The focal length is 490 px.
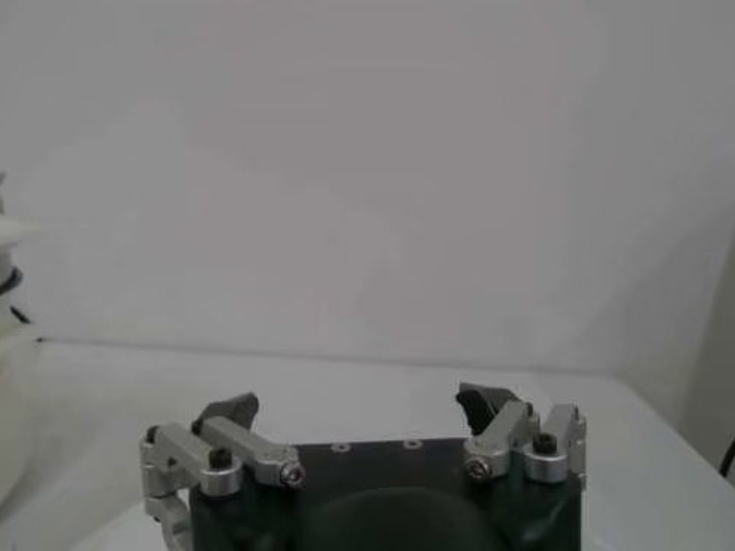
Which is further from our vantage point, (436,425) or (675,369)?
(675,369)

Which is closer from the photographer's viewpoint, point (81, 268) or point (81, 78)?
point (81, 78)

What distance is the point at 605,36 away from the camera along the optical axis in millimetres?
506

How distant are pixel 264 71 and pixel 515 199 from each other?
30.6 centimetres

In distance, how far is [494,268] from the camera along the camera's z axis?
571 mm

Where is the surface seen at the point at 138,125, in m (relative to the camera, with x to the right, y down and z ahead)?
(-0.264, -0.173, 0.552)

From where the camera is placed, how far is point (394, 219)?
1.847 feet

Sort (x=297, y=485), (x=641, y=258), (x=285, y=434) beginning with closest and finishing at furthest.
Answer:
(x=297, y=485) → (x=285, y=434) → (x=641, y=258)

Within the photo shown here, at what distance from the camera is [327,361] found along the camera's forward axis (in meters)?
0.605

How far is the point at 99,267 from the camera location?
597 mm

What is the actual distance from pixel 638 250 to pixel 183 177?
0.518 metres

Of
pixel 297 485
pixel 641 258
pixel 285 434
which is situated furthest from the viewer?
pixel 641 258

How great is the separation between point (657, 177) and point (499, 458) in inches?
19.60

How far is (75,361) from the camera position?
22.37 inches

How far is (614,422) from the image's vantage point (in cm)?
47.7

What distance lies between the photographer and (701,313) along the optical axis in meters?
0.569

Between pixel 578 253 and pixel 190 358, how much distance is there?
0.469 meters

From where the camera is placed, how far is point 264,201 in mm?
566

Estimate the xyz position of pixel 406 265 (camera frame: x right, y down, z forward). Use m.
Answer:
(0.044, -0.011, 0.576)

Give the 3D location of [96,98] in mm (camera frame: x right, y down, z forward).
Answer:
(-312, -204, 547)

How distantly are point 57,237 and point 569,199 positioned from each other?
1.996ft

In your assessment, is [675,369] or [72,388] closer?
[72,388]

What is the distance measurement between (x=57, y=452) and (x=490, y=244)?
467 millimetres
